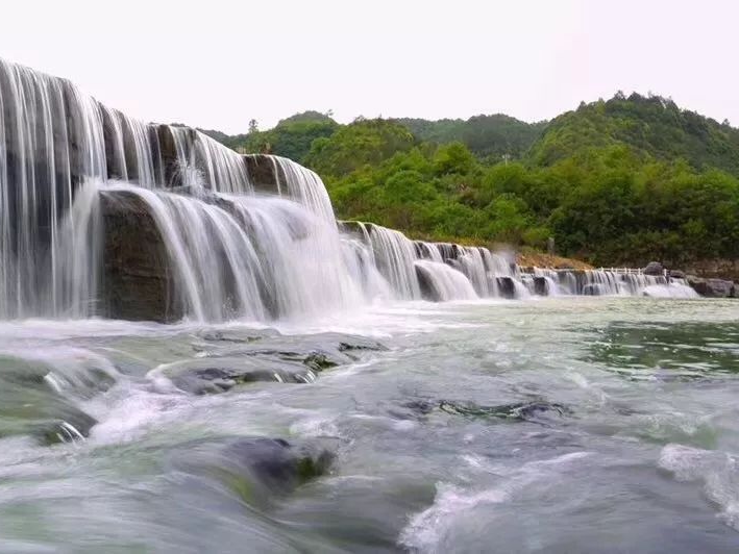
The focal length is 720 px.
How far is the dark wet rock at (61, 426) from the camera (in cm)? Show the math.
Edge pixels: (33, 434), (96, 422)
Physical span ≈ 35.1 cm
Span in pixels = √((96 − 33)² + (434 − 422)²) = 64 px
Distance = focal length × physical span / span in pixels = 720 × 35.1 / 64 = 394.9 cm
